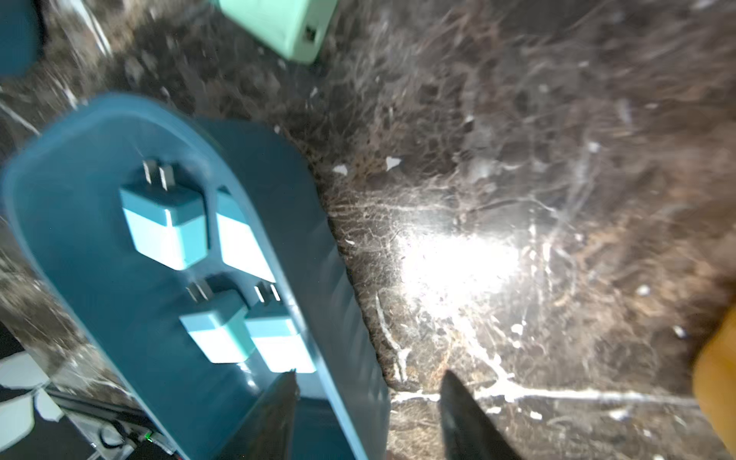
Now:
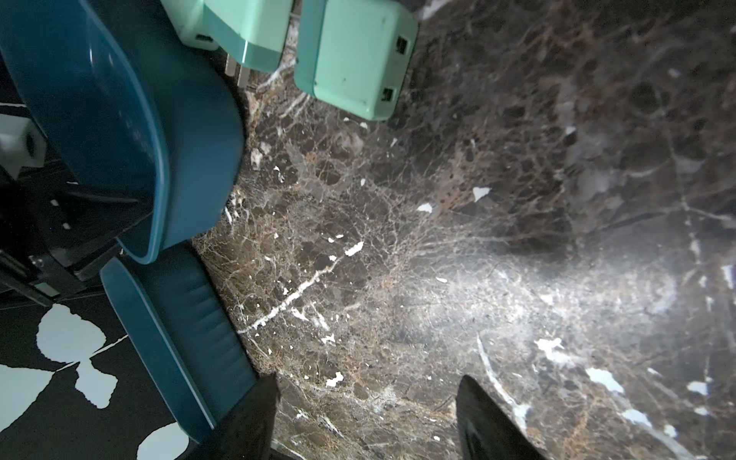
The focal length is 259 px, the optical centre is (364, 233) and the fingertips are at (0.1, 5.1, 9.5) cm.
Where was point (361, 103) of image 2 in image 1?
[279, 34]
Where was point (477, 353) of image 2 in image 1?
[374, 308]
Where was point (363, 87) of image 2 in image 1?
[282, 15]
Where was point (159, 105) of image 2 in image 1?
out of view
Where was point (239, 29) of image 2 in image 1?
out of view
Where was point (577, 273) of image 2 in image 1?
[457, 244]
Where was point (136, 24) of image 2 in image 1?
out of view
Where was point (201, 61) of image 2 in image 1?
out of view
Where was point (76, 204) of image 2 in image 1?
out of view
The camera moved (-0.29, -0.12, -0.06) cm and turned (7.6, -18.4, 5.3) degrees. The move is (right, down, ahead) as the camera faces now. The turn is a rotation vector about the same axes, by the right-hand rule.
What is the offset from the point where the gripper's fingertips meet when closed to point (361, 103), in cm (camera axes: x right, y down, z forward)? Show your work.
In image 1: (279, 34)
Lens distortion: small
Without the rotation = (279, 34) rotated by (-7.6, 18.4, -5.3) degrees = (354, 97)
Disparity in x = 354 - 361 = -7 px, too small to triangulate
Estimated depth: about 11.3 cm
Right of the camera: about -0.1 cm
Down from the camera: about -5.3 cm
From the fingertips = (right, down, depth) - fingertips = (-0.1, -5.3, 11.3) - (0.1, 5.1, 9.5) = (-0.2, -10.4, 1.8) cm
Between the fingers? no
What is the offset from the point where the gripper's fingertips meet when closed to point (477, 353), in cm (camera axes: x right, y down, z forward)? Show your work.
In image 1: (374, 308)
Lens distortion: small
Without the rotation = (374, 308) rotated by (-7.6, 18.4, -5.3) degrees = (474, 349)
Disparity in y = 349 - 353 = -4 px, too small to triangulate
Estimated depth: about 15.4 cm
Right of the camera: about 6.7 cm
Down from the camera: about 6.6 cm
From the fingertips = (right, down, depth) - fingertips = (6.7, 6.6, 15.4) - (0.1, 5.1, 9.5) = (6.6, 1.5, 5.9) cm
Between the fingers? no
